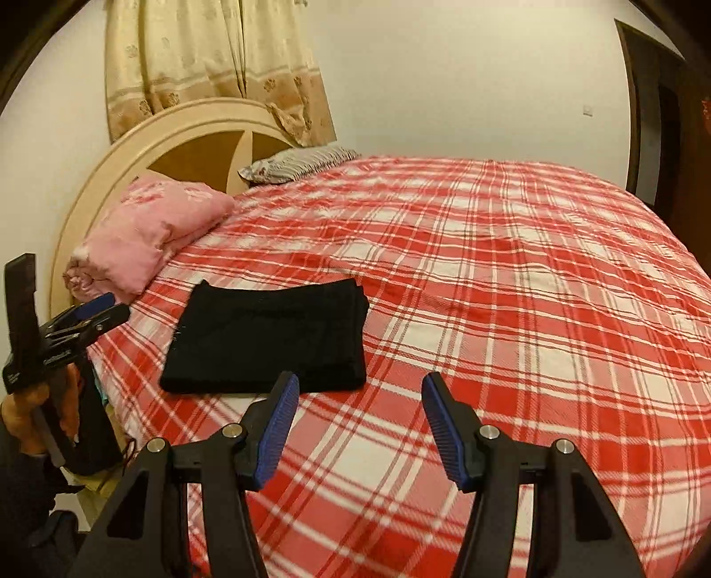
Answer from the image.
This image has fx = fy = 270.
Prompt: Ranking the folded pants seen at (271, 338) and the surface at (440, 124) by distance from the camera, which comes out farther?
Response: The more distant is the surface at (440, 124).

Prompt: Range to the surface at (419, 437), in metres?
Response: Maybe 0.223 metres.

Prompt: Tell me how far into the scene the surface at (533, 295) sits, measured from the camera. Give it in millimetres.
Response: The camera is 337 millimetres from the surface at (533, 295).

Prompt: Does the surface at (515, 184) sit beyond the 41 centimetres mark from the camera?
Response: Yes

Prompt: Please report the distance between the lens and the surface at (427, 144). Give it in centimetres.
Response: About 186.7 centimetres from the camera.

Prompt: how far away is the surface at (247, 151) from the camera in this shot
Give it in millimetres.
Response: About 1171 millimetres from the camera.

